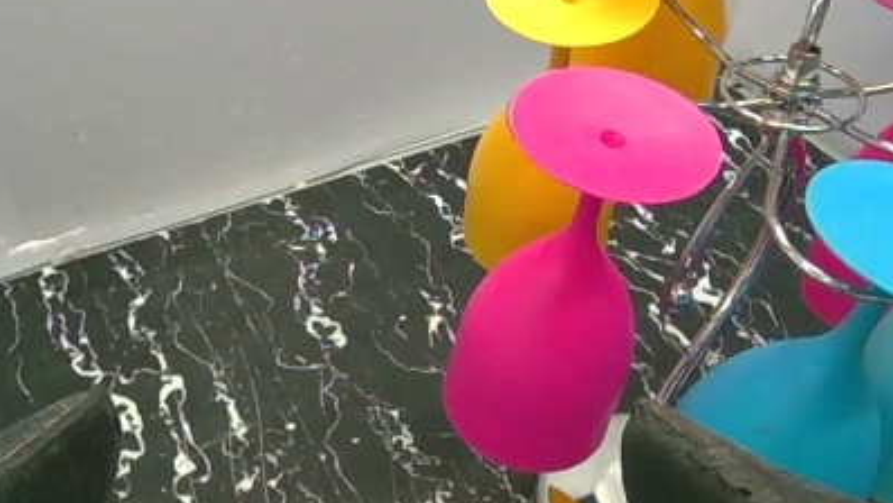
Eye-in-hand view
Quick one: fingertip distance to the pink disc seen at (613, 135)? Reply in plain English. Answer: From the end effector fingertips to the pink disc seen at (613, 135) it is 0.202 metres.
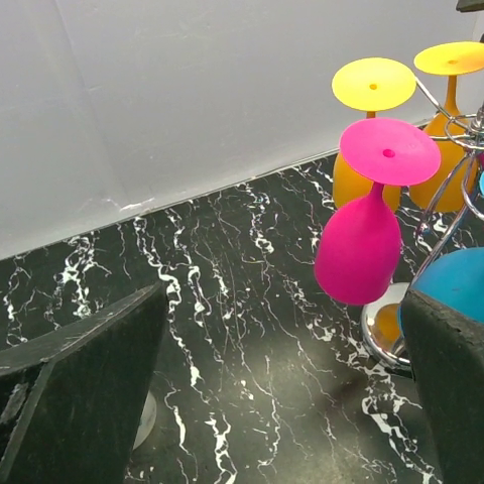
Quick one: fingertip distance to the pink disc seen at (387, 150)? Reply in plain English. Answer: From the end effector fingertips to the pink disc seen at (387, 150) it is 0.190 metres.
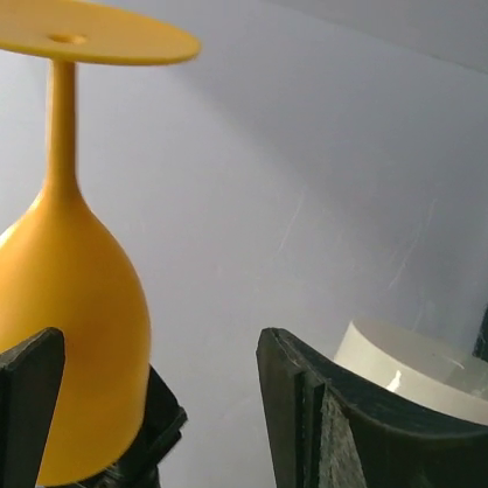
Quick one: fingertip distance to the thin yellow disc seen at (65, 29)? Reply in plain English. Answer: From the end effector fingertips to the thin yellow disc seen at (65, 29) it is 0.097 metres.
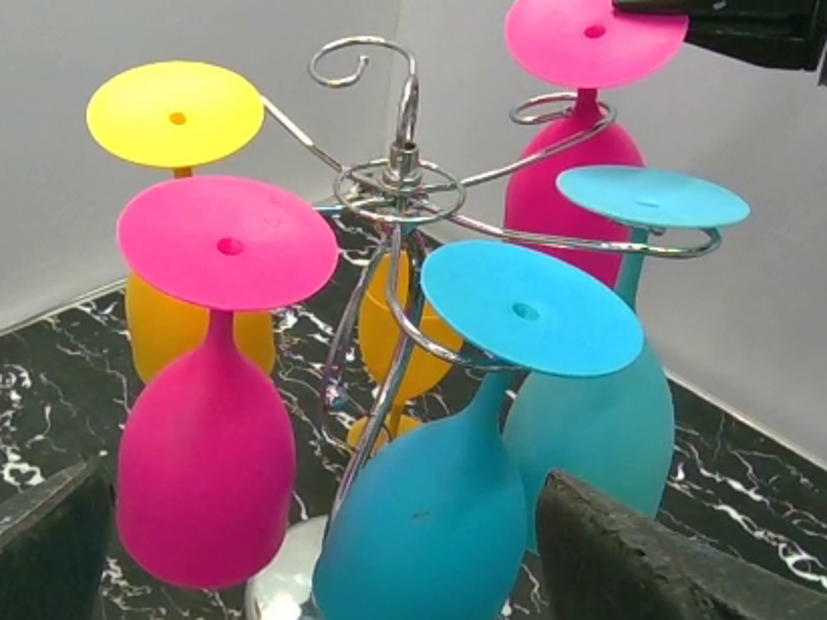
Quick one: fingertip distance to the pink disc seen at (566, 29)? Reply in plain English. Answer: From the end effector fingertips to the pink disc seen at (566, 29) it is 0.281 metres.
